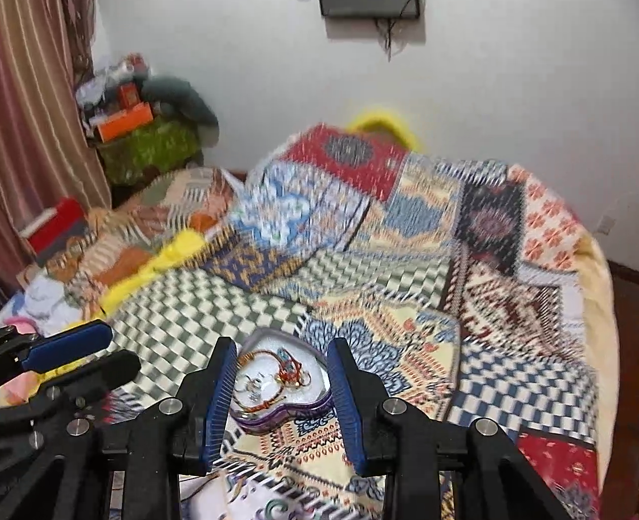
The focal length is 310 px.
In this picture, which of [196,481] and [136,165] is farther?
[136,165]

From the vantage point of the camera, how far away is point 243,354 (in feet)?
0.946

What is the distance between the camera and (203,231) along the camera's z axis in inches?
34.94

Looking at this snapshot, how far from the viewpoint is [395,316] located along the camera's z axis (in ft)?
1.138

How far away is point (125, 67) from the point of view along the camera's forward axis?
118.0cm

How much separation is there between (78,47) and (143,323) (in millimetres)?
2068

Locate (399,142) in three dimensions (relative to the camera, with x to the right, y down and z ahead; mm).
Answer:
(366, -522, 1299)

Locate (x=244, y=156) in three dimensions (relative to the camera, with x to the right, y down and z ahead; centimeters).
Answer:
(-41.3, -58.9, 167.0)

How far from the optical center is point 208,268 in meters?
0.407

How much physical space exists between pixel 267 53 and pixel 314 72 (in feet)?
0.813

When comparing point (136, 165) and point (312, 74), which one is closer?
point (312, 74)

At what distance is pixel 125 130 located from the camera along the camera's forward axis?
1194mm

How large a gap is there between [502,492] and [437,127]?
1392 millimetres

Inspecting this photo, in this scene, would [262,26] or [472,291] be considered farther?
[262,26]

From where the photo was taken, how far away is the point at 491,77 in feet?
3.122

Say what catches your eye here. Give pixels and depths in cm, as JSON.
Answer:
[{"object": "tin", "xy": [287, 415], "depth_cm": 25.2}, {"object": "jewelry", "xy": [282, 377], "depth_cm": 26.8}]

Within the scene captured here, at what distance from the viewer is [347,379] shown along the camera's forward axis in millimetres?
95

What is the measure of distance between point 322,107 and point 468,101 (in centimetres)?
66.2
